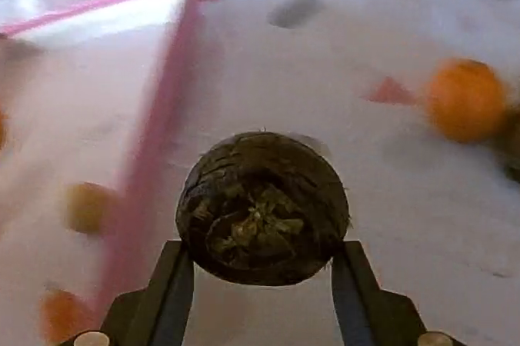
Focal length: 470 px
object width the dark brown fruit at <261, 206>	4 centimeters
